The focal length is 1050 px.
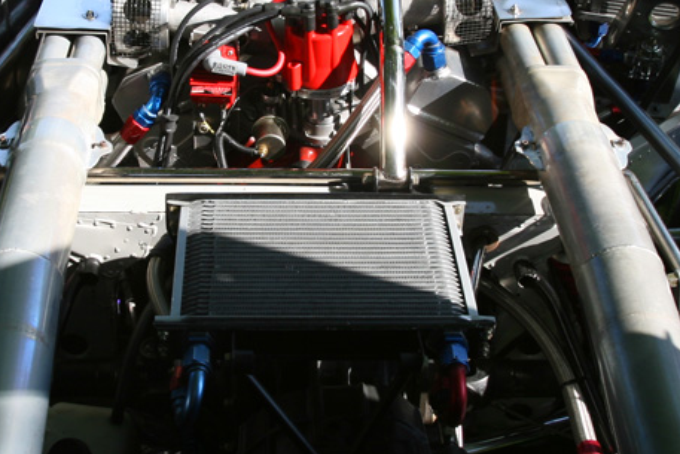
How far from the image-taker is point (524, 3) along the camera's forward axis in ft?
8.08

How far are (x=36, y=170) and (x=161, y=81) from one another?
0.53 metres

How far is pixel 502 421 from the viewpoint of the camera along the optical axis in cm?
232

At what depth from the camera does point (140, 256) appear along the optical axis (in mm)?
2091

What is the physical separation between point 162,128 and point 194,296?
2.44 ft

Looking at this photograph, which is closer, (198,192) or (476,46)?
(198,192)

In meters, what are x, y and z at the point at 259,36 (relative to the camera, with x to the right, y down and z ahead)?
(-0.19, -0.44, 2.39)

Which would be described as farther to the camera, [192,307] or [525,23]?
[525,23]

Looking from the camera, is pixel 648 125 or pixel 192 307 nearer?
pixel 192 307

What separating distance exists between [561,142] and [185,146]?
89 centimetres

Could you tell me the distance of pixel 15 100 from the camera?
2.56 metres

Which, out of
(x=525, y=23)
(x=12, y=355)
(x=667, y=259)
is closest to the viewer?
(x=12, y=355)

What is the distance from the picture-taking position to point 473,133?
2.49 meters

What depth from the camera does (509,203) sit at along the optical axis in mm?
2108

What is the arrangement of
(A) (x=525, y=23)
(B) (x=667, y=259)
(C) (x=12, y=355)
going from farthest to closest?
(A) (x=525, y=23) → (B) (x=667, y=259) → (C) (x=12, y=355)

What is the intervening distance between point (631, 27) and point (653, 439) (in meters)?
1.32

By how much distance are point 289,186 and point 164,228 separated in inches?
10.3

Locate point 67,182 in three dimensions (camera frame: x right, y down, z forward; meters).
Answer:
(-0.50, -0.08, 1.89)

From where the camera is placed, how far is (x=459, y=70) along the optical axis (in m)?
2.43

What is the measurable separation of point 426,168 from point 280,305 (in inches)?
27.6

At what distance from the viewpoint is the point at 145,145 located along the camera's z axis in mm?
2367

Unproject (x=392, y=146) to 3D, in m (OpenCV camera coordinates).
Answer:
(0.10, -0.16, 2.08)

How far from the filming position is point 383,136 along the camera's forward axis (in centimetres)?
209
